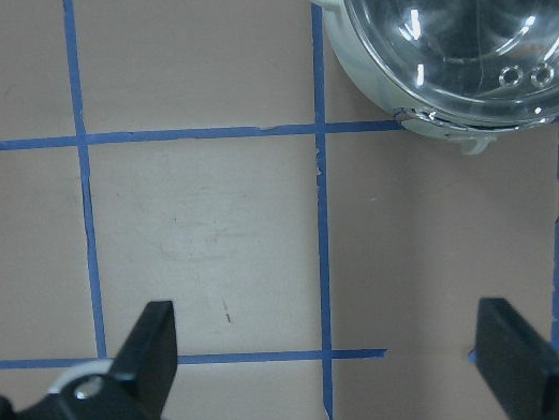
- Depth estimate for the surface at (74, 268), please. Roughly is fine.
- 528 mm
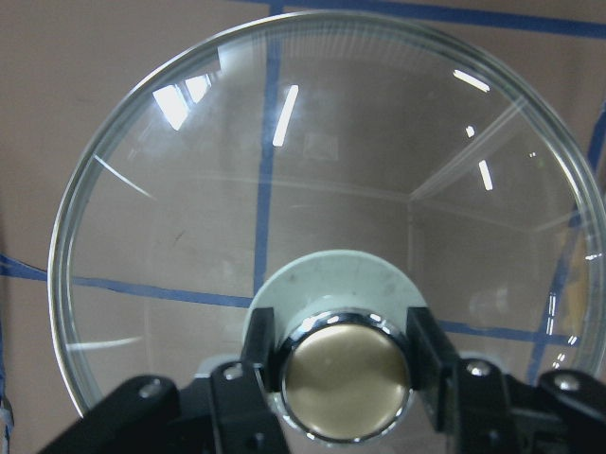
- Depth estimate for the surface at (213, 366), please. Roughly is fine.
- 113 mm
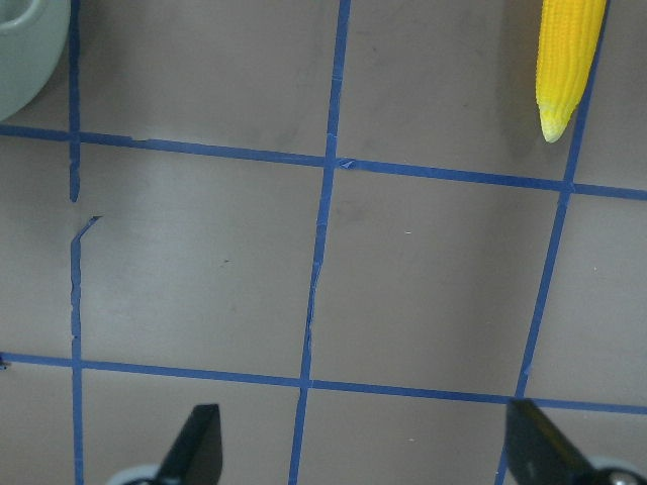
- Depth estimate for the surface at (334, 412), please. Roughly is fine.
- 519 mm
